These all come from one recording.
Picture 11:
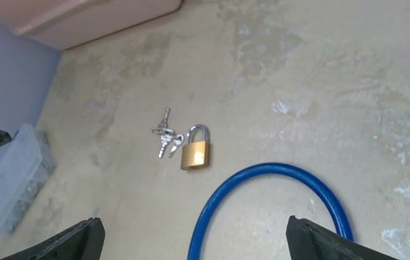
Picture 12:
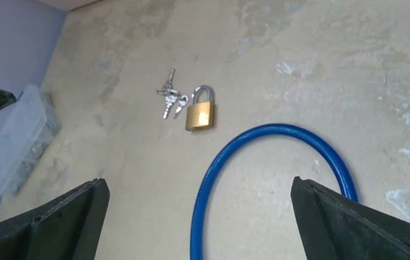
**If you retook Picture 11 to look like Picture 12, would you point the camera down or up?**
down

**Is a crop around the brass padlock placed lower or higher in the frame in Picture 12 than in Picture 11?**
higher

